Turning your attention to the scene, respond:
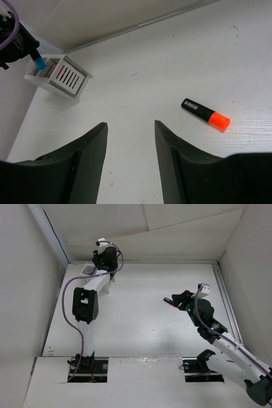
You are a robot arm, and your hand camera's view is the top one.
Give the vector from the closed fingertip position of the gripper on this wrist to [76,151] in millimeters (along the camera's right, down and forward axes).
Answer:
(-24, 4, -67)

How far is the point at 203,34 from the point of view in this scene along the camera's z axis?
1.493 ft

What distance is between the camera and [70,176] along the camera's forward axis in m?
0.067

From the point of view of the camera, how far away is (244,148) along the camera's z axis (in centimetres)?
30.2

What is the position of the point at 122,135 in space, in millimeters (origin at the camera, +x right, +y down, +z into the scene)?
(-39, 86, 444)

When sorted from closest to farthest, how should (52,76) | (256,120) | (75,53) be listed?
1. (256,120)
2. (52,76)
3. (75,53)

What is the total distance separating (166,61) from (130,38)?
7.93 inches

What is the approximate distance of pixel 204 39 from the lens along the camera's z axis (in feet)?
1.458

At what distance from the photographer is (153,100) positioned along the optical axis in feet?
1.455

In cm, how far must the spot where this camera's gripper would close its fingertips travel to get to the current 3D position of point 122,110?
33.1

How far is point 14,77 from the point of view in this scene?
31.14 inches

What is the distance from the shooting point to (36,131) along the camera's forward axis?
0.651 metres

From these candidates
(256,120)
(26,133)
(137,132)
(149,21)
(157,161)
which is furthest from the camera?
(26,133)

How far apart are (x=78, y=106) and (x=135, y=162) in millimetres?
304

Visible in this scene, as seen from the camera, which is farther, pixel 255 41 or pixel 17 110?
pixel 17 110

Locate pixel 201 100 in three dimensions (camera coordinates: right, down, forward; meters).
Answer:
(0.145, -0.007, 0.381)

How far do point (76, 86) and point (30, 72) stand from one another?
167 mm

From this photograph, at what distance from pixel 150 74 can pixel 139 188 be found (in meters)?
0.296

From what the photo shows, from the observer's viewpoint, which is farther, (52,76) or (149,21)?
(149,21)

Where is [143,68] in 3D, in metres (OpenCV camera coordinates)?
(0.020, -0.106, 0.510)

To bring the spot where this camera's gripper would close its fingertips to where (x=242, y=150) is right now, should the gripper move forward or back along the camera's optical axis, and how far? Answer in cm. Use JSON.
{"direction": "forward", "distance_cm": 15.2}

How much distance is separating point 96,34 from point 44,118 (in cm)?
42.3

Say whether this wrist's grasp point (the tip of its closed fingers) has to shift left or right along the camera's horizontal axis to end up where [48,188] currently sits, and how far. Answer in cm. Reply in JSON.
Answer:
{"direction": "left", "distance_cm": 2.5}

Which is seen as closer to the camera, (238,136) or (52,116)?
(238,136)

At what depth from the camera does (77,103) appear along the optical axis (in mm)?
594

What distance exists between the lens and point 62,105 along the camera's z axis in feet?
2.091

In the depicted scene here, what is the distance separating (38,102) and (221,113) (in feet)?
2.391
